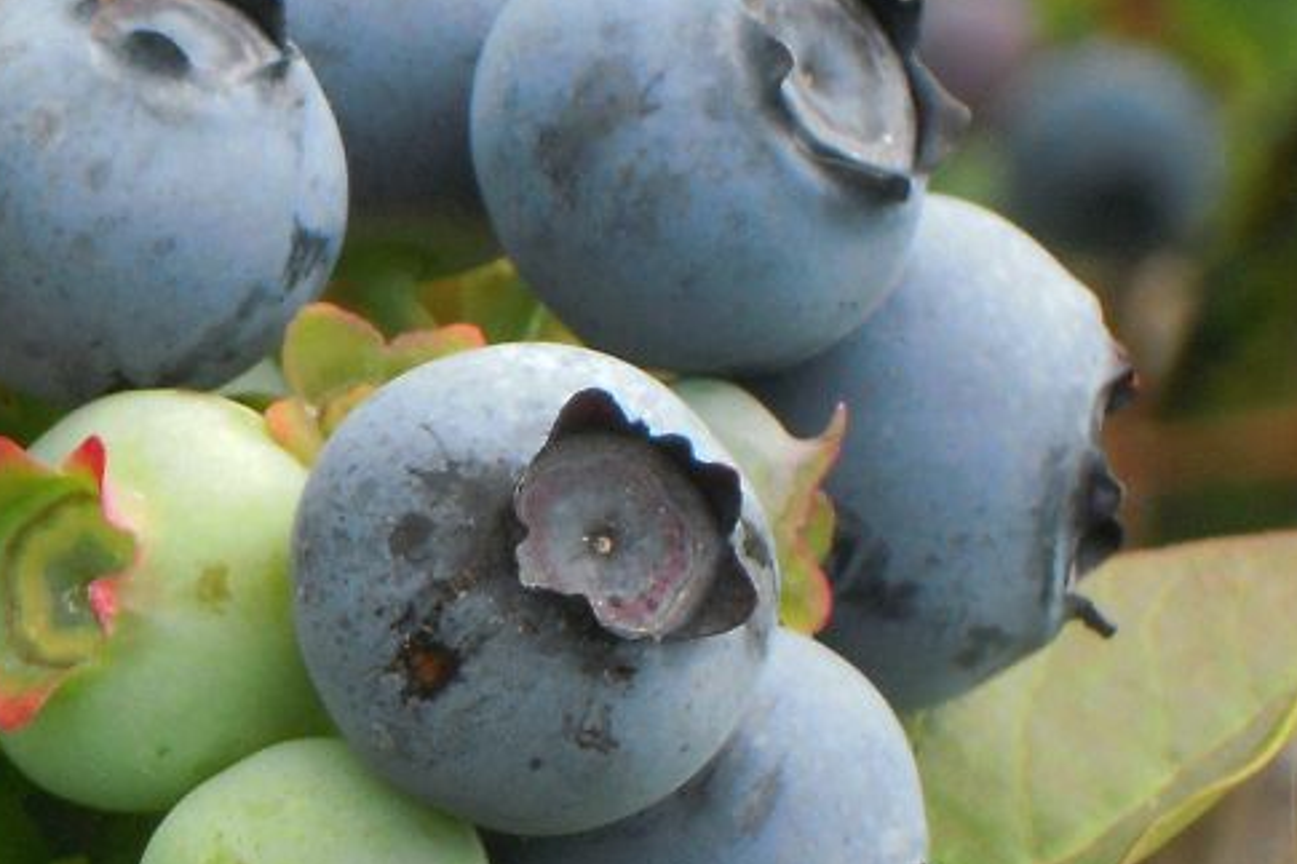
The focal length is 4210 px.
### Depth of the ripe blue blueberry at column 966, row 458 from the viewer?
Close to 12.6 cm.

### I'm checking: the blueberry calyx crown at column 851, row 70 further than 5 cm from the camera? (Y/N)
Y

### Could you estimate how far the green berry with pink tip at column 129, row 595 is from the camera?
Maybe 11.6 cm.

